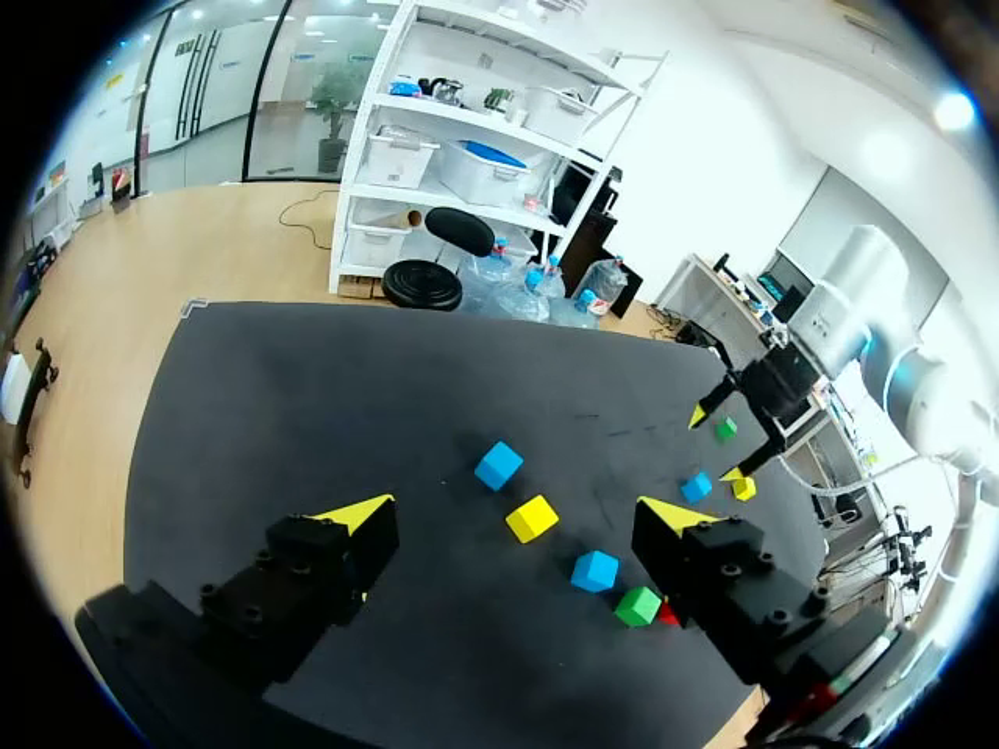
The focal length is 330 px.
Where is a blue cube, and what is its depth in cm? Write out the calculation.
Position in the image: (498, 464)
Opposite edges: (483, 483), (513, 449)
Apparent size = sqrt((513 - 483)**2 + (483 - 449)**2) = 45 px
Real size ~ 4.2 cm
Distance from the camera = focal length * real size / apparent size = 330 * 4.2 / 45 = 30.8 cm
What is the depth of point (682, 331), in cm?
258.5
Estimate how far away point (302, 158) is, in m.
2.052
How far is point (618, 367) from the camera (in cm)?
54.5
